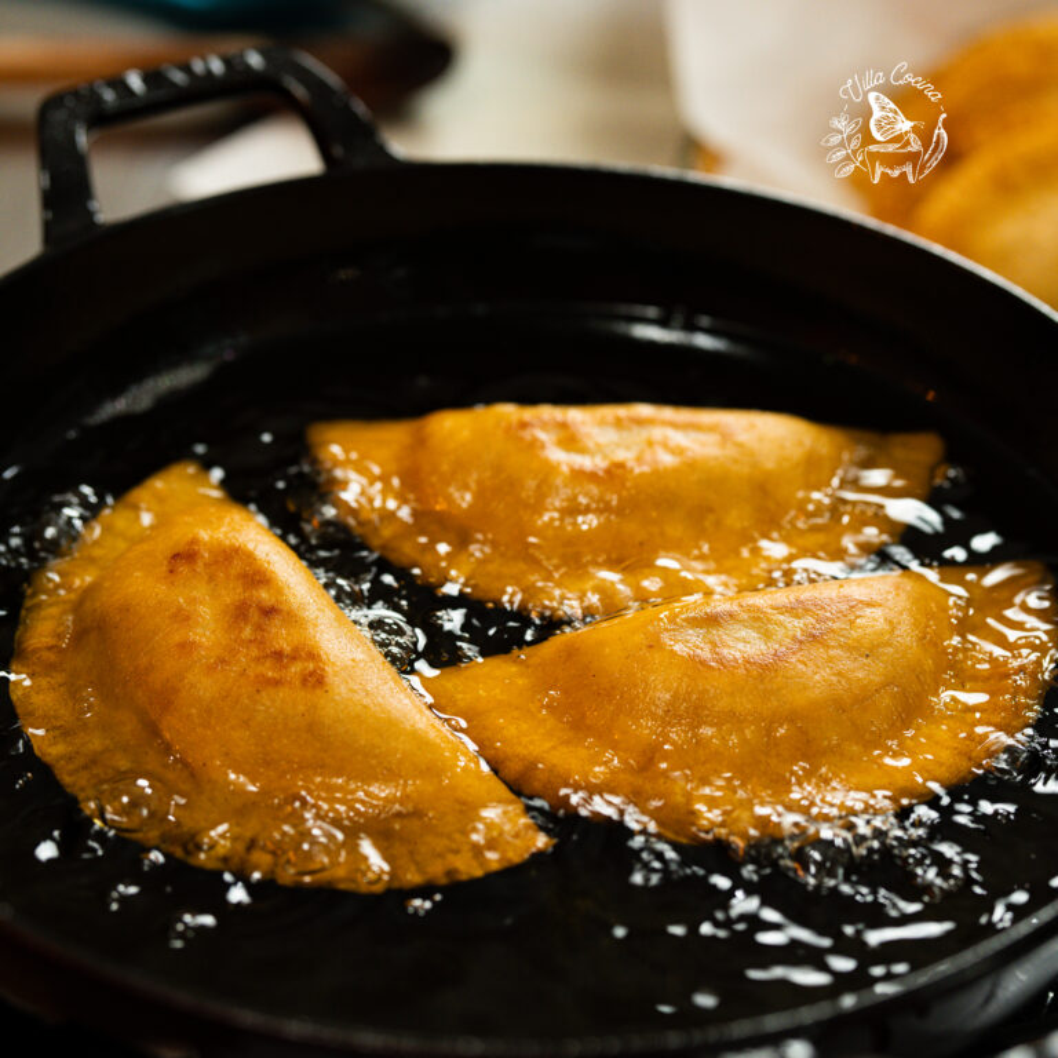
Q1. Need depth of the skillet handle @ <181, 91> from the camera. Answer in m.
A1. 0.458m

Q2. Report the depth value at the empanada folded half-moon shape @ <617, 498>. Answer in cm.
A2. 42.3cm

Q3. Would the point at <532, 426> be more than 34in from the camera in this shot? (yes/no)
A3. No

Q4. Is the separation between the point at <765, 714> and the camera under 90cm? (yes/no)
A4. Yes

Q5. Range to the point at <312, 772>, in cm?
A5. 35.8cm

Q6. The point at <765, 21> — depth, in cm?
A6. 60.9cm

